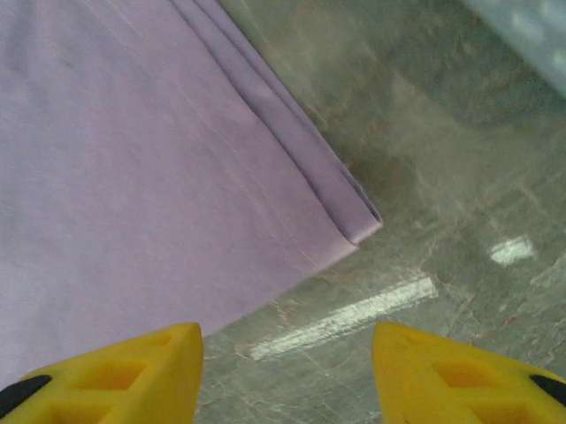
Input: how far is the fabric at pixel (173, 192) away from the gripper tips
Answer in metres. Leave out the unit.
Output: 0.082
